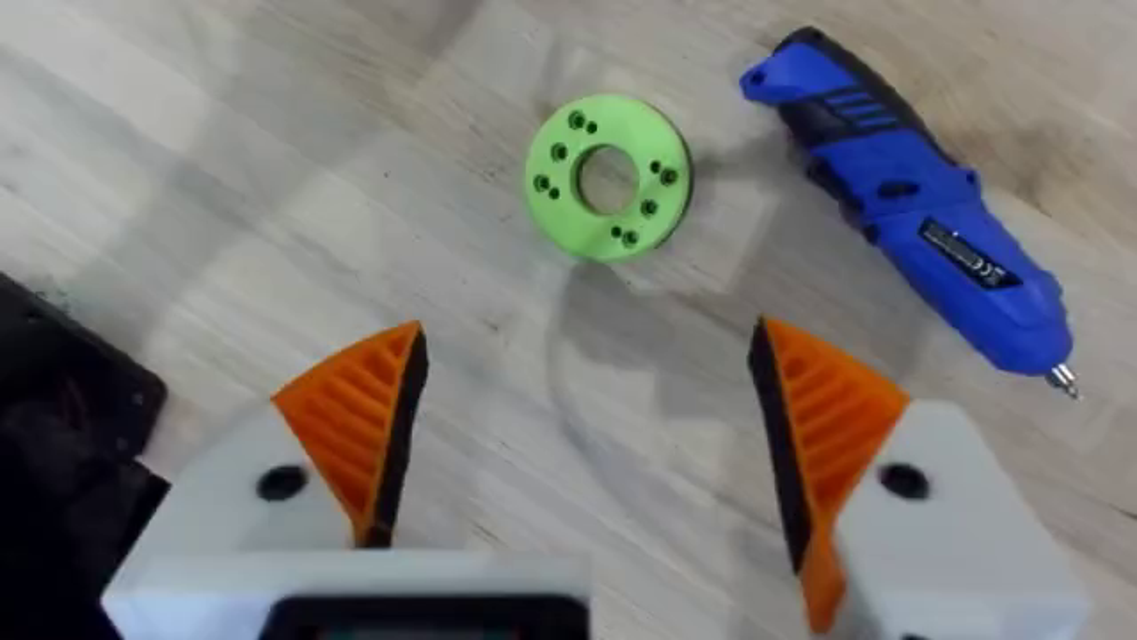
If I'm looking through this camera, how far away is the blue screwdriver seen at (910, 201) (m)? Estimated at 0.304 m.
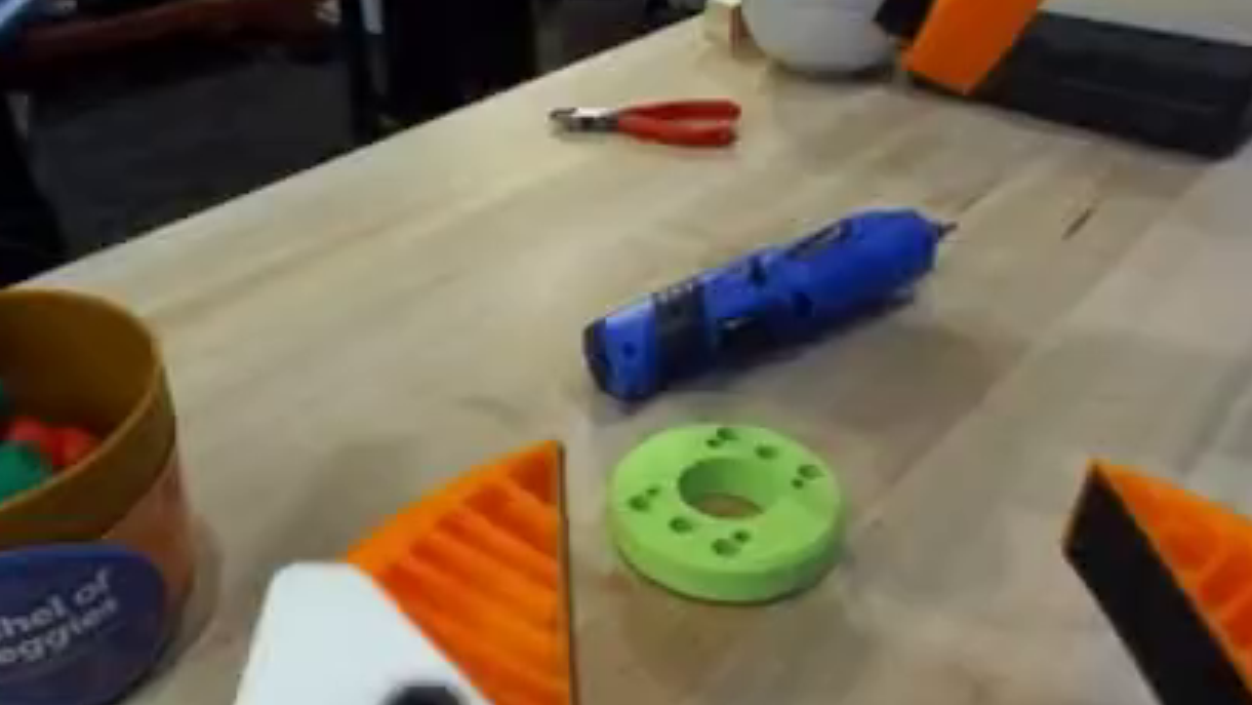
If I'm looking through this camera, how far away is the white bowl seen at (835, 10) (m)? Estimated at 0.807 m.
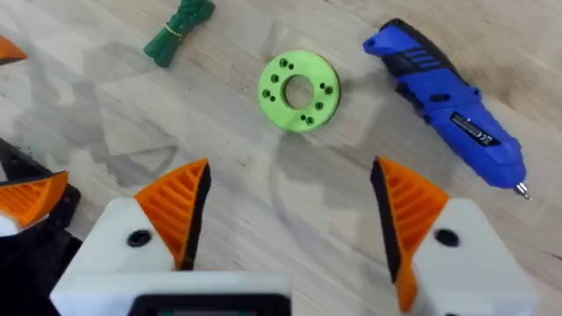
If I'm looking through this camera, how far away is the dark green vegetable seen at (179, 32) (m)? Estimated at 0.367 m.
